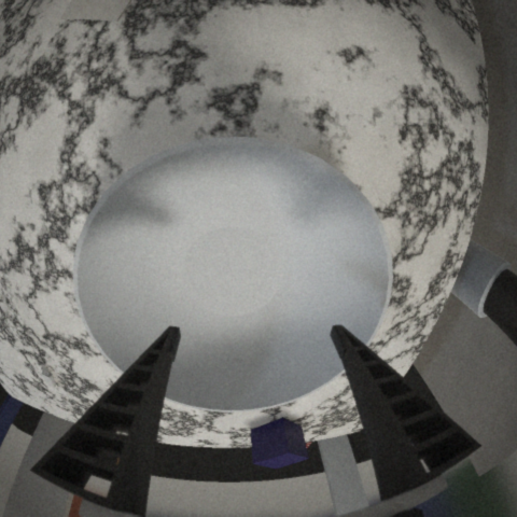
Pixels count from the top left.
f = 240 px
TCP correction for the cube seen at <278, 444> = 4.1 centimeters right, 24.5 centimeters down
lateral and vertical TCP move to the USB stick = 28.1 centimeters left, 16.9 centimeters down
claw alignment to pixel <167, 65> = 5.5 centimeters left, 14.7 centimeters up
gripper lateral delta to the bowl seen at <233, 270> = 1.3 centimeters left
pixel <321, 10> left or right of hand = right
